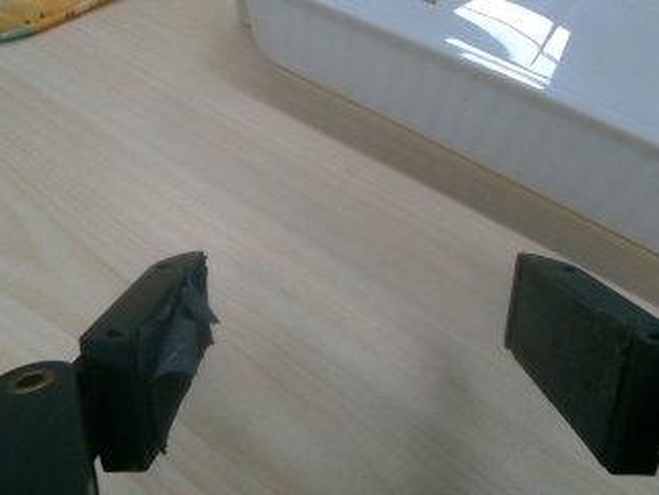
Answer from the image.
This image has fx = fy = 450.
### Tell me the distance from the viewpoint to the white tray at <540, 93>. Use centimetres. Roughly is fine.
12

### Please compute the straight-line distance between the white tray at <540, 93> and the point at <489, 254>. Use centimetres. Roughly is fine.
5

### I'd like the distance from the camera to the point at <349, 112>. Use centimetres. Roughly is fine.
16

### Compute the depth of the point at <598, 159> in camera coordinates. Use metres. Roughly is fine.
0.12

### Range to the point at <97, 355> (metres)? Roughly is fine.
0.06

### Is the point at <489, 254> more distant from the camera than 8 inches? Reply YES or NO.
NO.

